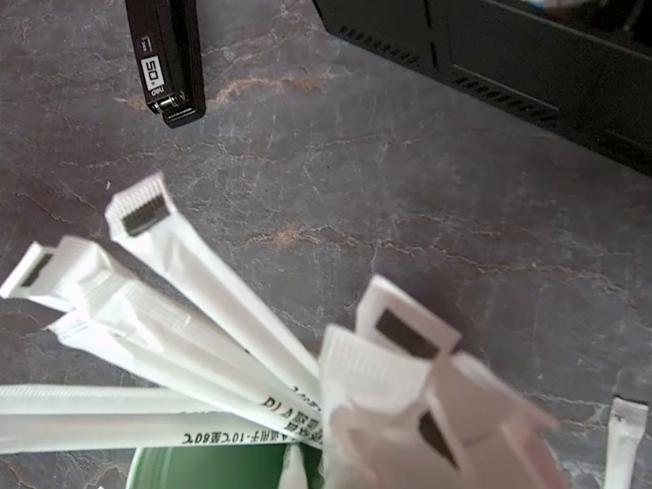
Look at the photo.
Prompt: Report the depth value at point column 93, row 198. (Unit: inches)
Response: About 14.4in.

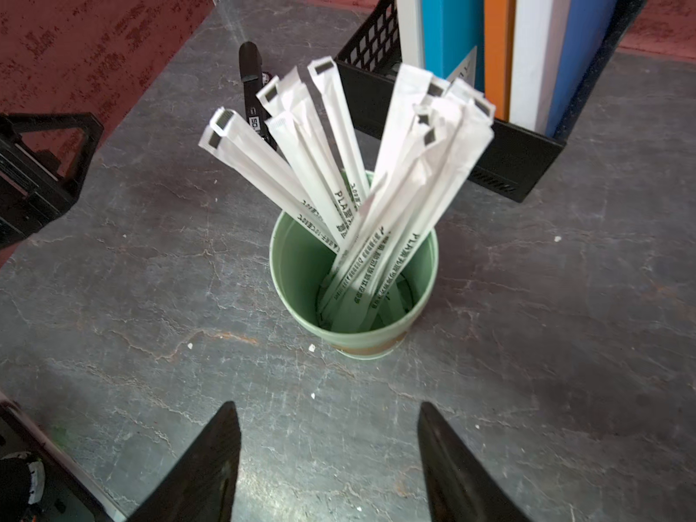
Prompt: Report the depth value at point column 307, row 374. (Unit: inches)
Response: About 12.0in.

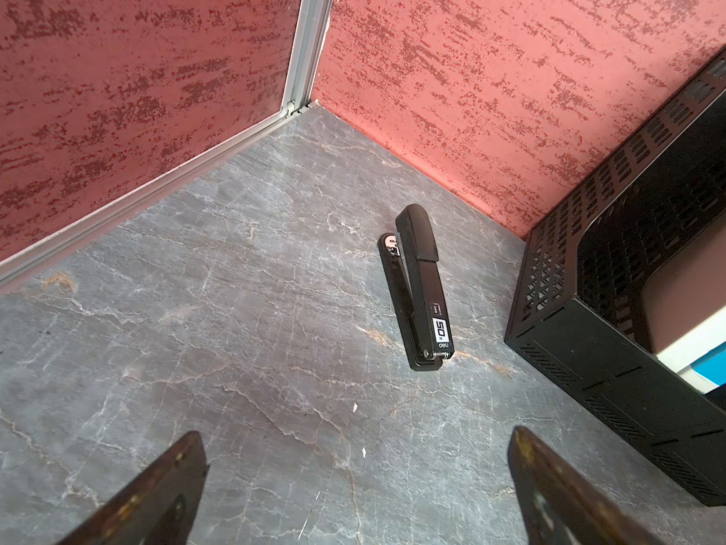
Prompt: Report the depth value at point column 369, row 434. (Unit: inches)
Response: About 9.1in.

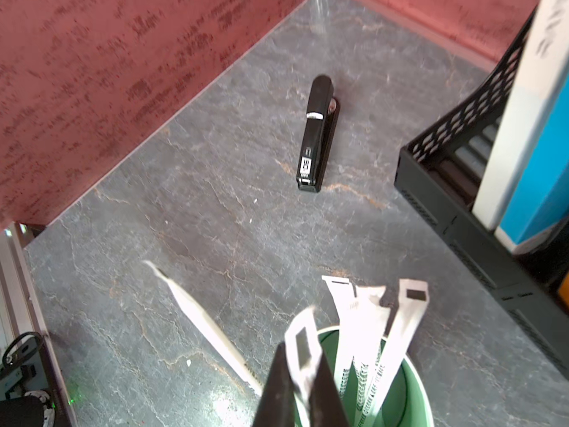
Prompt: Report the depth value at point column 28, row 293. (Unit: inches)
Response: About 18.7in.

